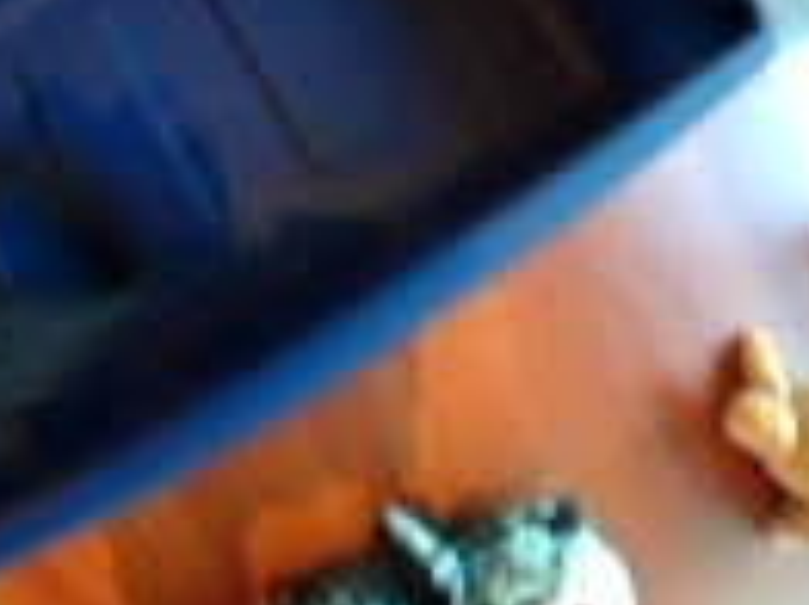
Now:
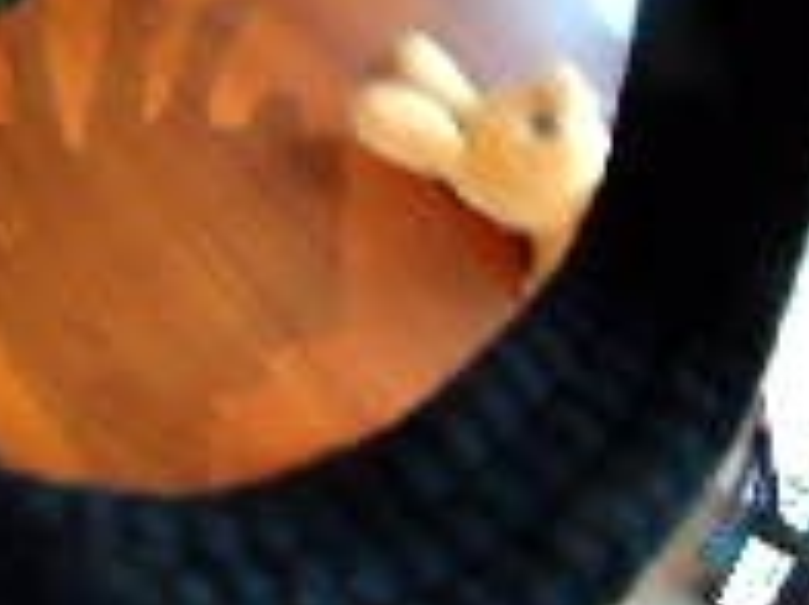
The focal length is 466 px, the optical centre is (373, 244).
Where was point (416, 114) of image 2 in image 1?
[774, 418]
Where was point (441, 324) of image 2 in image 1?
[718, 556]
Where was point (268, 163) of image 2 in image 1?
[650, 438]
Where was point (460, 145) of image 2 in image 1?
[795, 442]
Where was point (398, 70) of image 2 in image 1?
[744, 363]
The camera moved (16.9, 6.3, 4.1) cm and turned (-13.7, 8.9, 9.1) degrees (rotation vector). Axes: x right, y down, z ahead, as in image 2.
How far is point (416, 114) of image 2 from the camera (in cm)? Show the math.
Match in image 1: (774, 418)
Lens distortion: too large to triangulate
Estimated depth ≈ 18.7 cm
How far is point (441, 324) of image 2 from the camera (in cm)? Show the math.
Match in image 1: (718, 556)
Lens distortion: too large to triangulate
Estimated depth ≈ 24.3 cm
